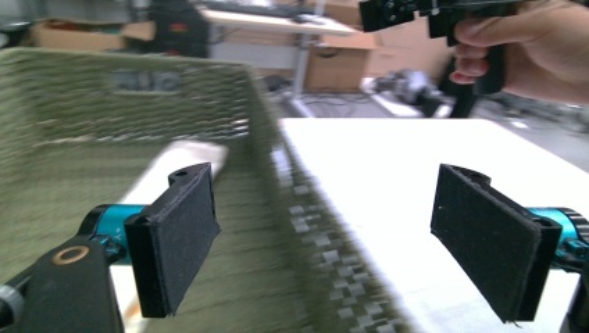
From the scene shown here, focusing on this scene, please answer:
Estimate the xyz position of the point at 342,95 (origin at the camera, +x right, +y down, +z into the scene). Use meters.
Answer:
(0.422, -0.636, 2.674)

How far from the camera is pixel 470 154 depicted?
558mm

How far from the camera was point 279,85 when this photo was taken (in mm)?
2434

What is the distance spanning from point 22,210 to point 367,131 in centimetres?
50.3

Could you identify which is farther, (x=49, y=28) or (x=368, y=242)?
(x=49, y=28)

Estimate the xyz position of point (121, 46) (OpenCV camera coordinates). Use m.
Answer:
(-1.237, -0.860, 2.137)

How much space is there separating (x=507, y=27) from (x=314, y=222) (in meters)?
0.207

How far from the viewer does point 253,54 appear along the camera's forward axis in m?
1.926

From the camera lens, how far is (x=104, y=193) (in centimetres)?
32.4

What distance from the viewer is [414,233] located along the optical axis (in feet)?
1.164

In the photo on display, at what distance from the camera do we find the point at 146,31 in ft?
7.618

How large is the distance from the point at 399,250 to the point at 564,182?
41.4cm

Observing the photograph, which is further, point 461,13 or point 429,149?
point 429,149

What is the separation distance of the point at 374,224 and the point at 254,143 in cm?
18.0

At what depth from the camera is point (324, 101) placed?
2.487 meters

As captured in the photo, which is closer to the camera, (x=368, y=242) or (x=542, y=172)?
(x=368, y=242)

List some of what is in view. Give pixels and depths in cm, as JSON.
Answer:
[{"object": "cloth", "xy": [188, 153], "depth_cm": 36.1}]

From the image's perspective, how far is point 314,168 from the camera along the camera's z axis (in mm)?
438
